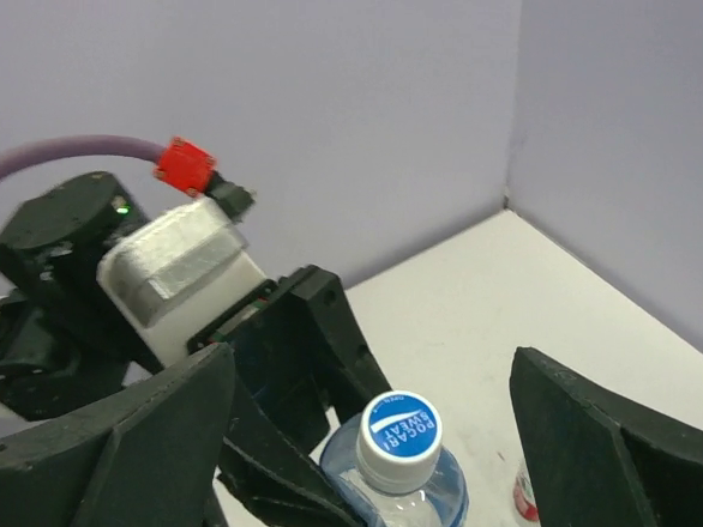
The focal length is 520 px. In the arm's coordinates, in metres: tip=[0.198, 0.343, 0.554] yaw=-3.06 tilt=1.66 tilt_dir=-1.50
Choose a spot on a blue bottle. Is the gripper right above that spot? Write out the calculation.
Blue bottle: pixel (390, 467)
Going straight down, the gripper lands at: (385, 437)
Error right in the image ≈ 0.001 m
Error up in the image ≈ -0.009 m
Image right, in the arm's axes = (cos(yaw), sin(yaw)) = (cos(-3.06), sin(-3.06)) = (-0.997, -0.082)
Image up, in the arm's axes = (-sin(yaw), cos(yaw)) = (0.082, -0.997)
Move = error right * image right + error up * image up = 0.001 * (-0.997, -0.082) + (-0.009) * (0.082, -0.997) = (-0.002, 0.009) m
Goal = tip + move = (0.198, 0.343) + (-0.002, 0.009) = (0.196, 0.352) m
Length of the move = sqrt((-0.002)^2 + 0.009^2) = 0.009 m
Lined up (within 0.02 m)? 0.009 < 0.02, so yes
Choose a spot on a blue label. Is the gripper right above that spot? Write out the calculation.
Blue label: pixel (401, 422)
Going straight down, the gripper lands at: (385, 437)
Error right in the image ≈ 0.005 m
Error up in the image ≈ 0.006 m
Image right, in the arm's axes = (cos(yaw), sin(yaw)) = (cos(-3.06), sin(-3.06)) = (-0.997, -0.082)
Image up, in the arm's axes = (-sin(yaw), cos(yaw)) = (0.082, -0.997)
Move = error right * image right + error up * image up = 0.005 * (-0.997, -0.082) + 0.006 * (0.082, -0.997) = (-0.004, -0.006) m
Goal = tip + move = (0.198, 0.343) + (-0.004, -0.006) = (0.194, 0.337) m
Length of the move = sqrt((-0.004)^2 + (-0.006)^2) = 0.007 m
Lined up (within 0.02 m)? 0.007 < 0.02, so yes
